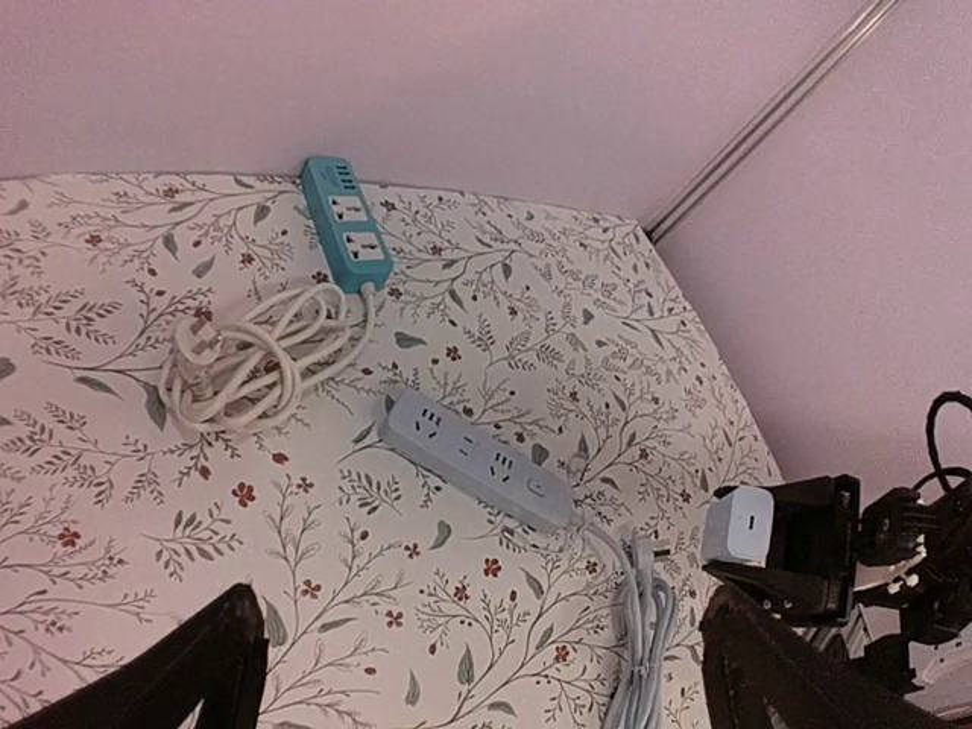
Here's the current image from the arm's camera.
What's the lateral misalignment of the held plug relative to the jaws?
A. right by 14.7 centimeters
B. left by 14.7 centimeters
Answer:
A
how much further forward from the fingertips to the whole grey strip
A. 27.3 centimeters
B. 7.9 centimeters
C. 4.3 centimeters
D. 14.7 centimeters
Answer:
A
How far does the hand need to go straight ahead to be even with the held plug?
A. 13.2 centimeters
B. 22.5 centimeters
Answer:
A
